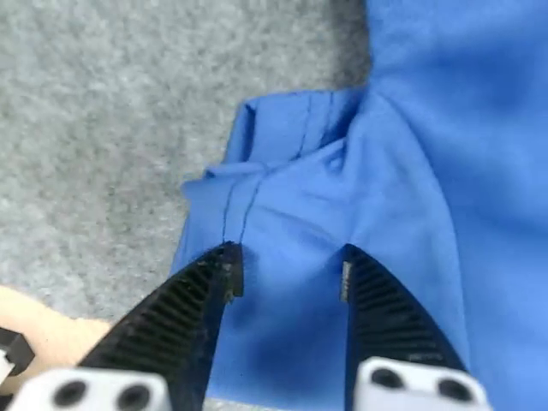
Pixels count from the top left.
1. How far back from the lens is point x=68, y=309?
0.153 m
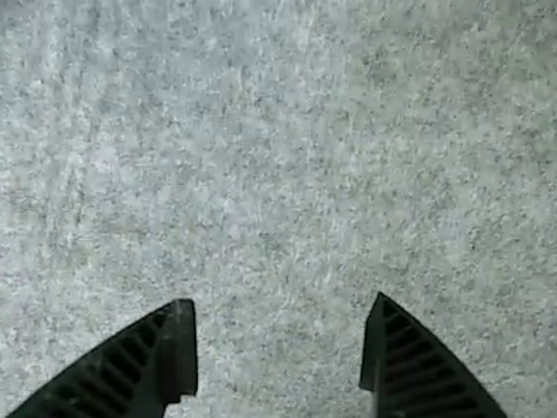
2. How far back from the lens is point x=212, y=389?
0.259 m
